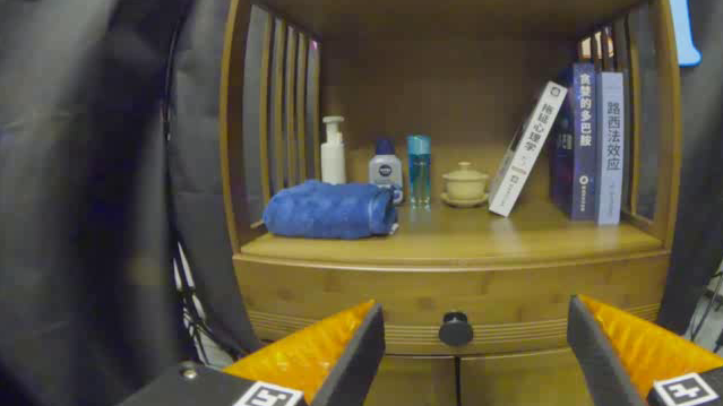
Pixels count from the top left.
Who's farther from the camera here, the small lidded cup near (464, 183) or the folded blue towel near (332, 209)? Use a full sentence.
Between the small lidded cup near (464, 183) and the folded blue towel near (332, 209), the one lying at greater depth is the small lidded cup.
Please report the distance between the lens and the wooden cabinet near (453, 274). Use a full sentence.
The wooden cabinet near (453, 274) has a depth from the camera of 38.1 centimetres.
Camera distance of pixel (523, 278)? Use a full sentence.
From the viewpoint of this photo, pixel (523, 278) is 36.7 centimetres away.
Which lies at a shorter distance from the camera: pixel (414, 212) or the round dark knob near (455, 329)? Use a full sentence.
Weighing pixel (414, 212) against the round dark knob near (455, 329) for camera distance, the nearer is the round dark knob near (455, 329).
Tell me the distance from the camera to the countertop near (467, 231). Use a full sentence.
The countertop near (467, 231) is at a depth of 49.0 centimetres.
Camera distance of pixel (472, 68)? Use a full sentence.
Pixel (472, 68) lies at roughly 65.9 centimetres from the camera.
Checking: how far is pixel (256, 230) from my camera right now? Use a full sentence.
In camera coordinates, pixel (256, 230) has a depth of 49.0 centimetres.
